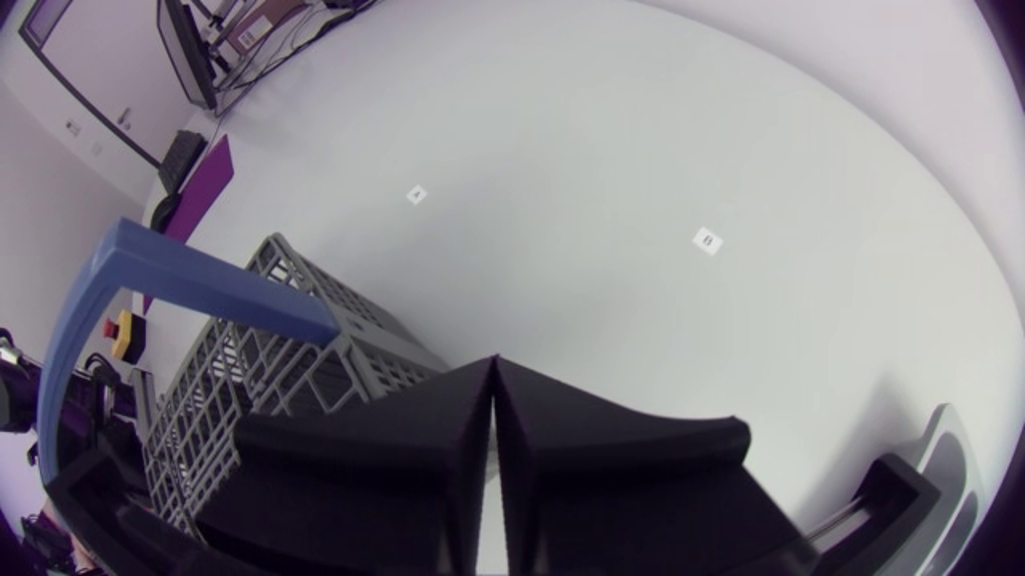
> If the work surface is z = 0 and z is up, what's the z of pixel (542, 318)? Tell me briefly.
Relative to the work surface, the height of pixel (542, 318) is 0 millimeters.
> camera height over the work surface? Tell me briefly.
The camera is 220 millimeters above the work surface.
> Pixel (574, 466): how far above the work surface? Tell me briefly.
Pixel (574, 466) is 174 millimeters above the work surface.
